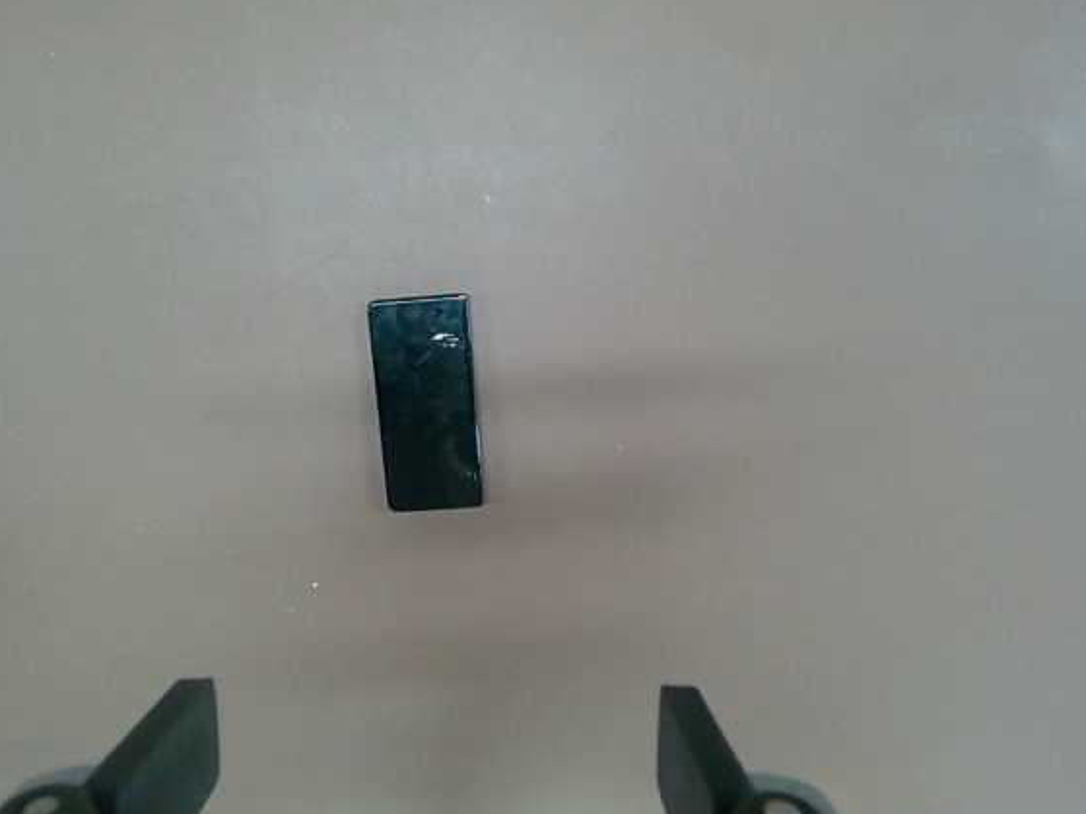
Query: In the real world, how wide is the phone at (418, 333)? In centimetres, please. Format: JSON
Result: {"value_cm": 7.1}
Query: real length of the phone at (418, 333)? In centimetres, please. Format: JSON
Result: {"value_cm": 15.6}
